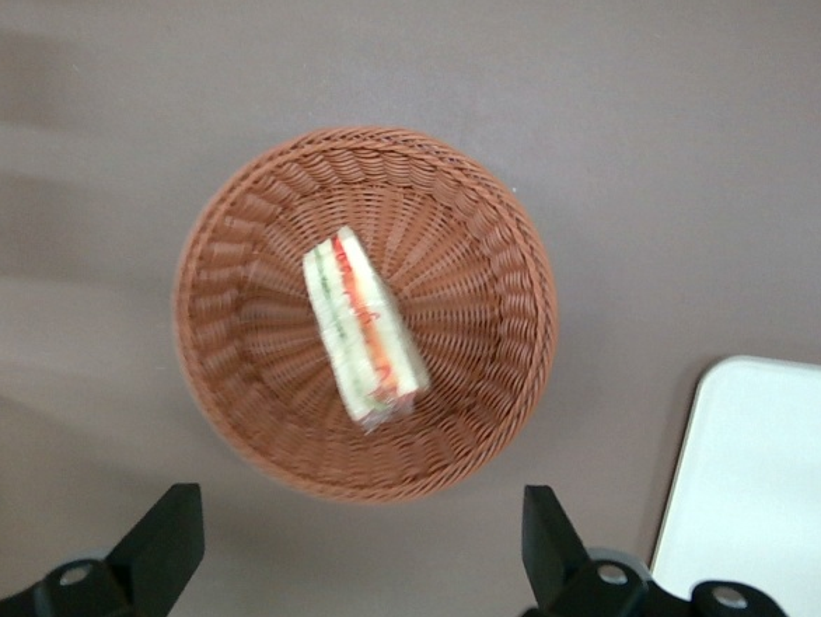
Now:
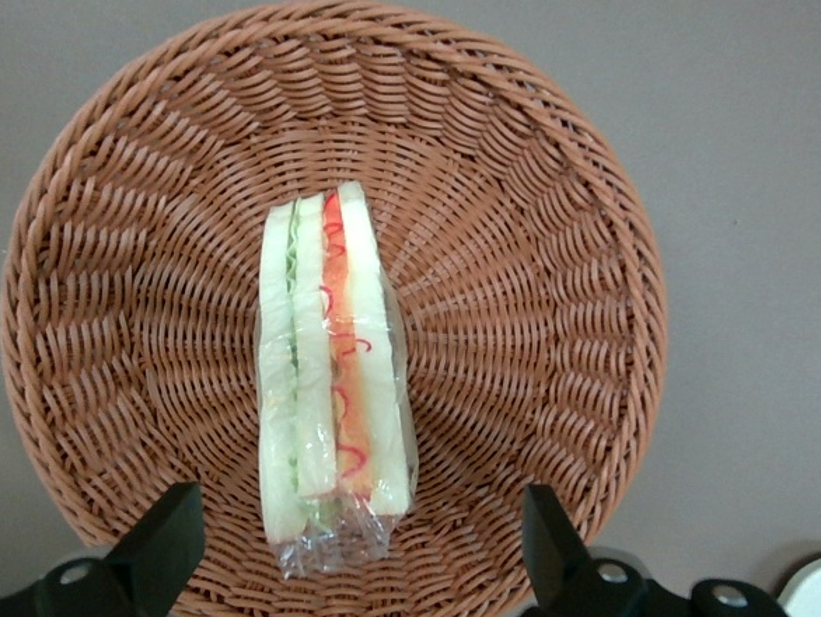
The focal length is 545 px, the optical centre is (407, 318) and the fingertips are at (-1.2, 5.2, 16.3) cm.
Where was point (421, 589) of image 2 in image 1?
[455, 448]
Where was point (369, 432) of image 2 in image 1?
[388, 357]
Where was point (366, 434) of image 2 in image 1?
[387, 358]
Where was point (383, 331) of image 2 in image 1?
[382, 305]
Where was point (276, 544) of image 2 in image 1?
[358, 420]
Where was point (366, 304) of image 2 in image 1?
[370, 294]
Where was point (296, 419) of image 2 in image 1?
[351, 362]
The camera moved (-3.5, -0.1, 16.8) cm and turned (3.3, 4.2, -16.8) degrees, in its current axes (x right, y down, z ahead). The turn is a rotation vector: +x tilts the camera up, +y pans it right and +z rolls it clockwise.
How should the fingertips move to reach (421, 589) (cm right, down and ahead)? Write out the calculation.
Same point in image 1: (455, 448)
Lens distortion: small
Without the rotation = (455, 448) rotated by (-3.3, -4.2, 16.8) degrees = (371, 484)
Shift in y = 484 - 589 = -105 px
Pixels from centre = 484 - 318 = 166 px
Depth = (focal length * move down - pixels from centre * move ahead) / shift = (545 * (-0.1) - 166 * 16.8) / (-105) = (-54.5 - 2788.8) / (-105) = -2843.3 / (-105) = 27.1 cm
Right of the camera = (x - centre x) * depth / focal length = (421 - 407) * 27.1 / 545 = 0.7 cm
Down from the camera = (y - centre y) * depth / focal length = (589 - 318) * 27.1 / 545 = 13.5 cm
Offset = (right, down, depth) - fingertips = (0.7, 13.5, 27.1) - (-1.2, 5.2, 16.3) = (1.9, 8.3, 10.8) cm
Between the fingers? no
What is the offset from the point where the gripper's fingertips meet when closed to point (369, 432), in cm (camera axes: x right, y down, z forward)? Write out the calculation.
Same point in image 1: (388, 357)
Lens distortion: small
Without the rotation = (388, 357) rotated by (-3.3, -4.2, 16.8) degrees = (333, 375)
Shift in y = 375 - 432 = -57 px
Pixels from centre = 375 - 318 = 57 px
Depth = (focal length * move down - pixels from centre * move ahead) / shift = (545 * (-0.1) - 57 * 16.8) / (-57) = (-54.5 - 957.6) / (-57) = -1012.1 / (-57) = 17.8 cm
Right of the camera = (x - centre x) * depth / focal length = (369 - 407) * 17.8 / 545 = -1.2 cm
Down from the camera = (y - centre y) * depth / focal length = (432 - 318) * 17.8 / 545 = 3.7 cm
Offset = (right, down, depth) - fingertips = (-1.2, 3.7, 17.8) - (-1.2, 5.2, 16.3) = (0.0, -1.5, 1.5) cm
Between the fingers? no
